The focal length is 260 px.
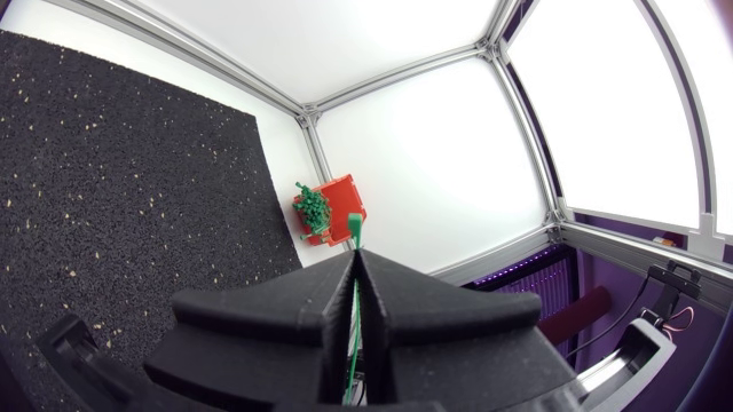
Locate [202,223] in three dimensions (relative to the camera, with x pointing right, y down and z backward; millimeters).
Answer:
(-210, 51, -310)

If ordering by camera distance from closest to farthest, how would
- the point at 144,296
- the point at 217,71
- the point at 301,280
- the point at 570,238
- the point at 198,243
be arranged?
the point at 301,280, the point at 144,296, the point at 198,243, the point at 217,71, the point at 570,238

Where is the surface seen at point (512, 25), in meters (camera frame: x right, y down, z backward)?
(0.521, -0.536, -0.624)

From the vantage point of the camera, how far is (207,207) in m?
0.331

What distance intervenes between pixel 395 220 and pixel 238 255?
0.620 m

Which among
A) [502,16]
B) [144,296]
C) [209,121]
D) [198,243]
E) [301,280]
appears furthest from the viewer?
[502,16]

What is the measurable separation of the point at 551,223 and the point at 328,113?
3.029ft

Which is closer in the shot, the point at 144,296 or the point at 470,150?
the point at 144,296

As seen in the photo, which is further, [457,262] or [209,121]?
[457,262]

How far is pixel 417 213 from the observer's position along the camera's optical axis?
0.875 m

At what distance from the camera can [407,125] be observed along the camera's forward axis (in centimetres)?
87.6

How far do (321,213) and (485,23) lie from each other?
0.784 metres

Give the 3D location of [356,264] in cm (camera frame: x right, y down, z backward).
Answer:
(0.0, 3.0, -9.7)

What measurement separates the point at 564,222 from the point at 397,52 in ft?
2.662

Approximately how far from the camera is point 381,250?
0.903 metres

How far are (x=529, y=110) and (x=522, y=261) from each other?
2.315 meters

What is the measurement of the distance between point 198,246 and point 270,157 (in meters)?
0.355

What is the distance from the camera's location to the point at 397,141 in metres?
0.885

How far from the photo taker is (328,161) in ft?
3.077

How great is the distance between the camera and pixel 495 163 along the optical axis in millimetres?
815

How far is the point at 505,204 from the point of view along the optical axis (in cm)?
80.9

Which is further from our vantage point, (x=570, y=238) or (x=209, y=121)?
(x=570, y=238)

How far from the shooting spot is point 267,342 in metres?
0.038
